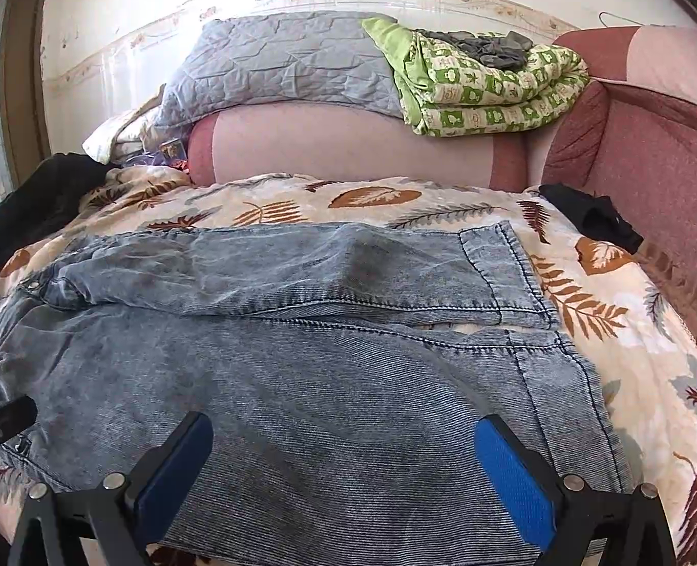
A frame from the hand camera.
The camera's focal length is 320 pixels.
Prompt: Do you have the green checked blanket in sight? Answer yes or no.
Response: yes

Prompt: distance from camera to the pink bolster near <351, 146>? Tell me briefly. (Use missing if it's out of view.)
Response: 62.2 centimeters, roughly.

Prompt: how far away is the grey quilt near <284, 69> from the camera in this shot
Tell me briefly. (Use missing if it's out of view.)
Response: Approximately 55.3 centimeters.

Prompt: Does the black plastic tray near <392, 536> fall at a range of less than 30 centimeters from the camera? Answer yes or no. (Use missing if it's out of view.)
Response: missing

